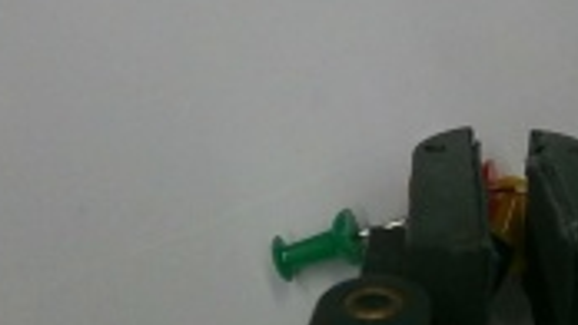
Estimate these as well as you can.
Question: Which one is closer up, the green pin near [317, 243] or point [204, 74]? Answer in a sentence.
Answer: In this photo, of the green pin near [317, 243] and point [204, 74], the one closer to the camera is the green pin near [317, 243].

Question: Which one is closer up, point [51, 18] or point [161, 190]? Answer in a sentence.
Answer: In this photo, of point [51, 18] and point [161, 190], the one closer to the camera is point [161, 190].

Question: Tell me the distance from the viewpoint to point [127, 154]. Use inches. Answer in a sentence.
Answer: Point [127, 154] is at a depth of 5.3 inches.

Question: How far off is point [204, 74] from the green pin near [317, 243] (inches)? Answer in a sentence.
Answer: The vector from the green pin near [317, 243] to point [204, 74] has a length of 1.6 inches.

Question: From this vantage point, how far off is point [360, 144] (inches)? Answer in a sentence.
Answer: Judging by eye, point [360, 144] is 4.8 inches from the camera.

Question: So how far is point [38, 290] from point [51, 18] (inches)? Answer in a sentence.
Answer: Measured point to point, point [38, 290] and point [51, 18] are 2.1 inches apart.

Question: Find the distance between point [101, 160] and point [161, 190]. Use inches. Answer in a sentence.
Answer: The actual distance between point [101, 160] and point [161, 190] is close to 0.5 inches.

Question: What distance separates point [127, 154] from point [360, 144] (inches)? Answer in a sentence.
Answer: The estimated distance from point [360, 144] to point [127, 154] is 1.6 inches.

